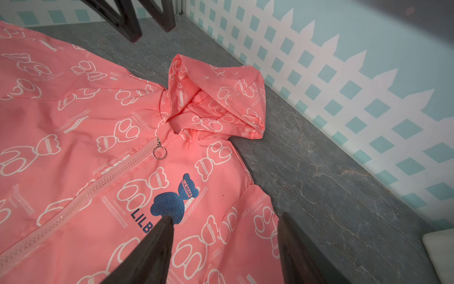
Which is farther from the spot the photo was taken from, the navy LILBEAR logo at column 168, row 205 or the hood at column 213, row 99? hood
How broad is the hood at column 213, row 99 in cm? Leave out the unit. 20.6
